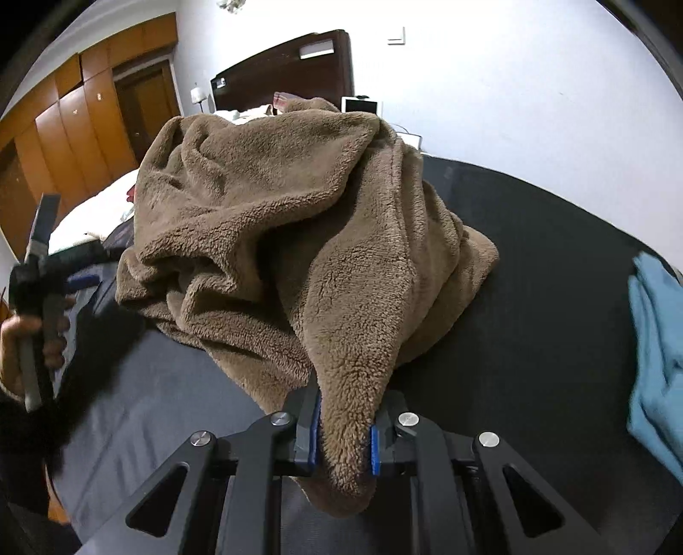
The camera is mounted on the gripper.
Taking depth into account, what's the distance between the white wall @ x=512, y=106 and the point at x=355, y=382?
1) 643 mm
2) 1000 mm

2)

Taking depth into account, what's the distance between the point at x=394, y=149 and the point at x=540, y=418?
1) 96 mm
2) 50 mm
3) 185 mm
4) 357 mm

3)

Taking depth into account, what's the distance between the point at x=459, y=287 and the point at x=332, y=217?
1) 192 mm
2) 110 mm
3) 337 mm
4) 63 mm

2)

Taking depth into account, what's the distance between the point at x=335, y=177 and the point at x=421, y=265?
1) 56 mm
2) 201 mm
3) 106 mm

1)

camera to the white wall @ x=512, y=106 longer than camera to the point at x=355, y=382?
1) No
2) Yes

2)

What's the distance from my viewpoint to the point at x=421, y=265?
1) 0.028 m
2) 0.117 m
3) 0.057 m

2)

